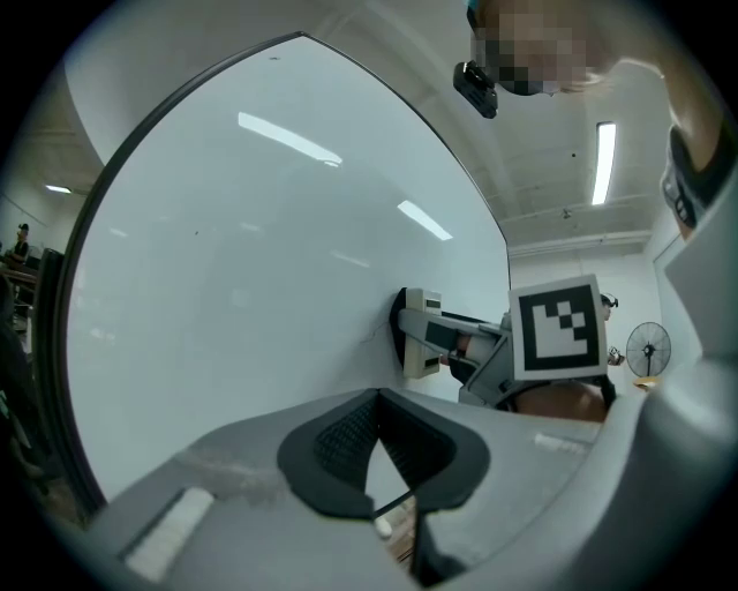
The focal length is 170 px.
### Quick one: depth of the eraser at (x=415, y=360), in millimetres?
About 203 millimetres.

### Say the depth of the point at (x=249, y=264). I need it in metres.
Maybe 0.139 metres.

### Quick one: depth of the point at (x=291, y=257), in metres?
Estimated at 0.163 metres.

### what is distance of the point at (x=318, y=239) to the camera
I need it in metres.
0.182 metres, roughly.

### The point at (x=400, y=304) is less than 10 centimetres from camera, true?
No.

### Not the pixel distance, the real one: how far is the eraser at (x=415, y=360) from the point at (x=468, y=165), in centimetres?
336.8 centimetres

